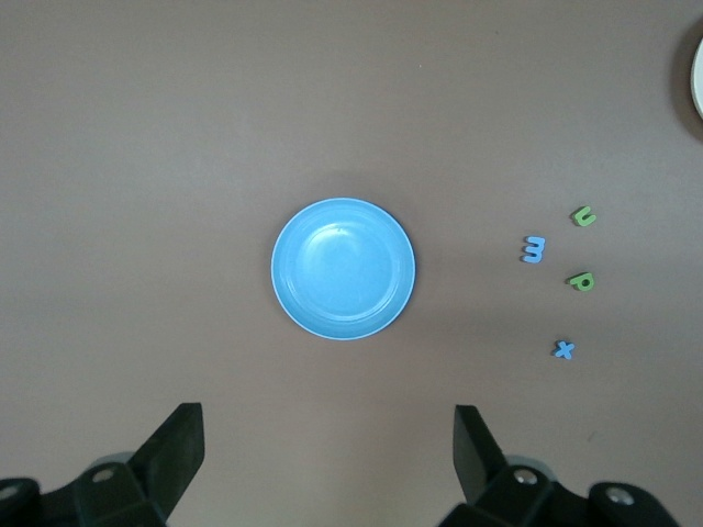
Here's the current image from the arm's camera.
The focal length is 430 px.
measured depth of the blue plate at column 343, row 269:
24.1 inches
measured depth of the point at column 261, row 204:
23.8 inches
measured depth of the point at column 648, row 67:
22.5 inches
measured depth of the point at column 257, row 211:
23.9 inches
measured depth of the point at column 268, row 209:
23.9 inches
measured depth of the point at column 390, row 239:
23.7 inches
